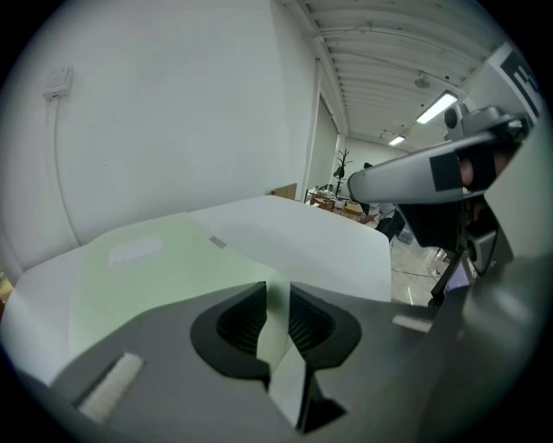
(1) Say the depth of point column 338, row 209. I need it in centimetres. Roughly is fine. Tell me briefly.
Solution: Relative to the camera, point column 338, row 209 sits at a depth of 338 cm.
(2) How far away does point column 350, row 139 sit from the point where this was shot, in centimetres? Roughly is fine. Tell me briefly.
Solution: The range from the camera to point column 350, row 139 is 368 cm.
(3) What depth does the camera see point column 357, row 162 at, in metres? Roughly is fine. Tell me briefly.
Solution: From where the picture was taken, point column 357, row 162 is about 3.70 m away.
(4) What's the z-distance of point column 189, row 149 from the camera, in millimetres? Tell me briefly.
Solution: The distance between the lens and point column 189, row 149 is 422 mm.
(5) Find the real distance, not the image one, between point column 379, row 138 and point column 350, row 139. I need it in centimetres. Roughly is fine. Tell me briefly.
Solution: Going straight from point column 379, row 138 to point column 350, row 139 covers 99 cm.
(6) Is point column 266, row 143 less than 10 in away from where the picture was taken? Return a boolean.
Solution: false
